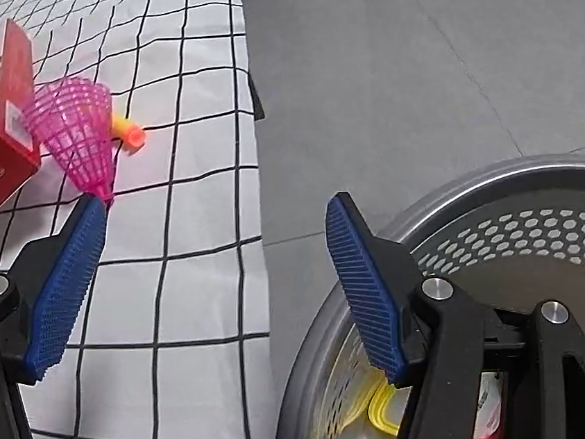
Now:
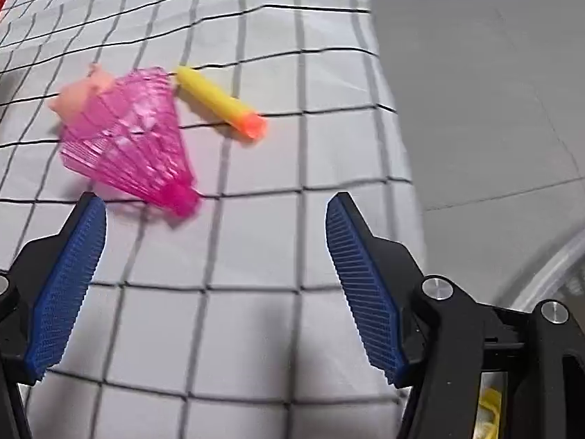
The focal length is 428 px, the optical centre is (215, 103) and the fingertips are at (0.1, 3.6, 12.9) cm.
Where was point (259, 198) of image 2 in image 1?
[139, 192]
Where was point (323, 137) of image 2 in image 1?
[191, 140]
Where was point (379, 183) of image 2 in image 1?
[232, 171]
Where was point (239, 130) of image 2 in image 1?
[127, 141]
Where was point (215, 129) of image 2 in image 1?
[110, 143]
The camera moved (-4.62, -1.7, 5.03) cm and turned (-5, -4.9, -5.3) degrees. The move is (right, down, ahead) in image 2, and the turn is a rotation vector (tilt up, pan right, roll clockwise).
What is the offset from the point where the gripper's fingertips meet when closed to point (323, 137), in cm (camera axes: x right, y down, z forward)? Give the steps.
Match in image 1: (191, 140)
Lens distortion: small
Corrected for the turn = (191, 140) rotated by (5, 4.9, 5.3) degrees = (226, 102)
Shift in x = 226 - 323 = -97 px
Pixels from centre = 226 - 215 = 11 px
Depth = (focal length · move right - pixels from centre · move ahead) / shift = (428 · (-4.62) - 11 · 5.03) / (-97) = (-1977.36 - 55.33) / (-97) = -2032.69 / (-97) = 21.0 cm
Right of the camera ≈ 5.5 cm
Down from the camera ≈ 1.7 cm
Offset = (right, down, depth) - fingertips = (5.5, 1.7, 21.0) - (0.1, 3.6, 12.9) = (5.4, -1.9, 8.1) cm
Would closing now pinch that exact spot? no
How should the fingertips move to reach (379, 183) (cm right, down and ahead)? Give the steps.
Match in image 1: (232, 171)
Lens distortion: too large to triangulate
Depth ≈ 17.4 cm
Right of the camera ≈ 7.2 cm
Down from the camera ≈ 3.5 cm
Offset = (right, down, depth) - fingertips = (7.2, 3.5, 17.4) - (0.1, 3.6, 12.9) = (7.1, -0.1, 4.5) cm
Would closing now pinch that exact spot? no
